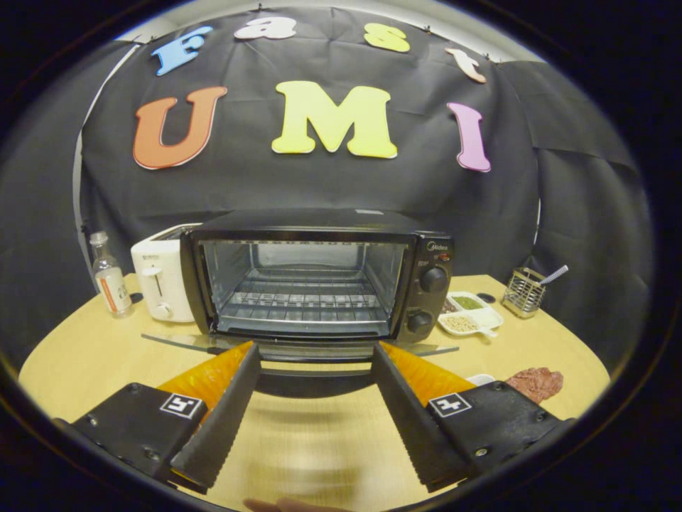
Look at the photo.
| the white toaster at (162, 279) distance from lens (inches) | 10.7 |
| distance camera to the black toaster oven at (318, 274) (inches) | 18.5 |
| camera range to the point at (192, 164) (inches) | 18.6 |
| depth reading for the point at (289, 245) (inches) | 18.4 |
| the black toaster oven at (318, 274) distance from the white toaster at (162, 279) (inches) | 11.7 |
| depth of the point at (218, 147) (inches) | 18.9 |
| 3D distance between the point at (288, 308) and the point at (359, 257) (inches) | 8.3 |
